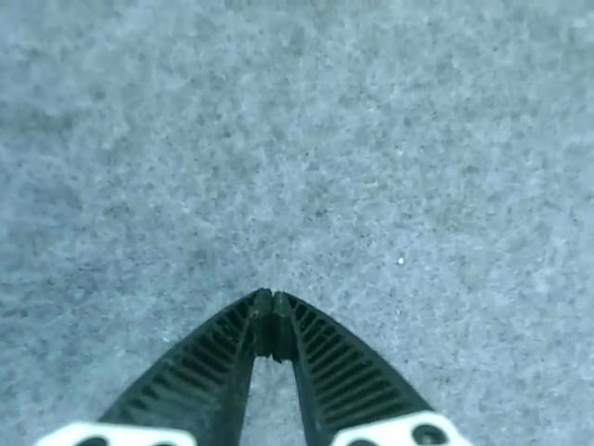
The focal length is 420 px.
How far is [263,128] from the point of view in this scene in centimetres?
17.3

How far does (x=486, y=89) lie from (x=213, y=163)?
0.118m

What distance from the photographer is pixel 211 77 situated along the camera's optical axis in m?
0.173

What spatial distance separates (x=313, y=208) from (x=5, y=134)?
5.04 inches

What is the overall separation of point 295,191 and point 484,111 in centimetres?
8.5

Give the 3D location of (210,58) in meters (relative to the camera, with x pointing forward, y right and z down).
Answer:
(0.174, -0.040, -0.069)

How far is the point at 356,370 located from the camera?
0.095m

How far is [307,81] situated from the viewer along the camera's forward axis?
17.5 cm

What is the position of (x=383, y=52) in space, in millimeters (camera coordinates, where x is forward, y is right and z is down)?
(176, 32, -72)

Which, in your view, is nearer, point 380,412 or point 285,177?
point 380,412

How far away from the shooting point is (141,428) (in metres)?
0.077

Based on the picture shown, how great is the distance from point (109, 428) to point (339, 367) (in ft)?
0.157

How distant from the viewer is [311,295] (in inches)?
6.66

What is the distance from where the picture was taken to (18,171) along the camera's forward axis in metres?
0.167

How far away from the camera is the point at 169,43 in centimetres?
17.3

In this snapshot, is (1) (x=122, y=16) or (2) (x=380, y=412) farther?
(1) (x=122, y=16)

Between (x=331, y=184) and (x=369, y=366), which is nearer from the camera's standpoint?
(x=369, y=366)

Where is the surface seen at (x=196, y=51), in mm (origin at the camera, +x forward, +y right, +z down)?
(174, -46, -72)

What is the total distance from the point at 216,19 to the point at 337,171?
0.265 ft

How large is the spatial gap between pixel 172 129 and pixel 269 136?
40mm

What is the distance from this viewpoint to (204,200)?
0.558 feet
